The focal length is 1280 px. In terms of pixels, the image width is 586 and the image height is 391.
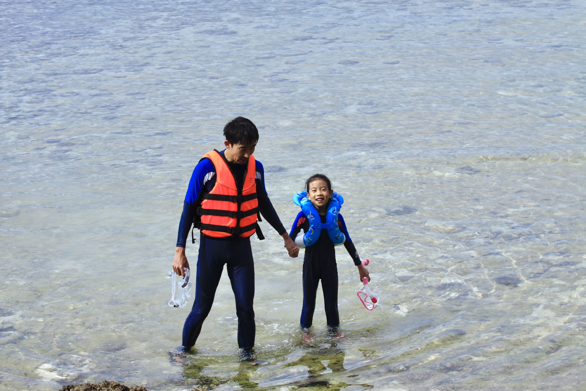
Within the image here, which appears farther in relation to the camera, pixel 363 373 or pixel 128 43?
pixel 128 43

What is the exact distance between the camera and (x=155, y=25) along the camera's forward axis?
42062mm

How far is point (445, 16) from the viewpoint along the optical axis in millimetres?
42125

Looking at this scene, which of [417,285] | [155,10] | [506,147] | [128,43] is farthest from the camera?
[155,10]

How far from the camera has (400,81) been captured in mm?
27766

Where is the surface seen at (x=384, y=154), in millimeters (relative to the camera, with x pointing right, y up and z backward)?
(1394, 630, -19484)

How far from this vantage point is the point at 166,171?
61.0ft

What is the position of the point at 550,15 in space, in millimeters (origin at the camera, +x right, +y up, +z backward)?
(8322, 5816, -41312)

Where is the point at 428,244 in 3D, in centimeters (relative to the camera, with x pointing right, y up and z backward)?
(144, -52, -1367)

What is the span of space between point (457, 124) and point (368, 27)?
59.4 feet

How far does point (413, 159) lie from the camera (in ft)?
61.9

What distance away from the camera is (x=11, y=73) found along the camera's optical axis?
30.7 meters

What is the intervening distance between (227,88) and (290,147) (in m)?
7.63

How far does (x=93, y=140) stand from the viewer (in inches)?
848

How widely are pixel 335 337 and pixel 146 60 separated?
24.2 m

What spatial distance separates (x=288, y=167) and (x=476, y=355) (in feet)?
32.0

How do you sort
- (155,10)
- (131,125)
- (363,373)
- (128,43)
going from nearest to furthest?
(363,373) < (131,125) < (128,43) < (155,10)

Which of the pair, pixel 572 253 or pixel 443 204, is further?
pixel 443 204

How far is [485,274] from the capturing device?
1214 centimetres

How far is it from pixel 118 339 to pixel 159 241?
4.14m

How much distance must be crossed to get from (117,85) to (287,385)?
2105 cm

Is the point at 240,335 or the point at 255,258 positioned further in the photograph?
the point at 255,258

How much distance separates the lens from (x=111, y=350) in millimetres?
9789
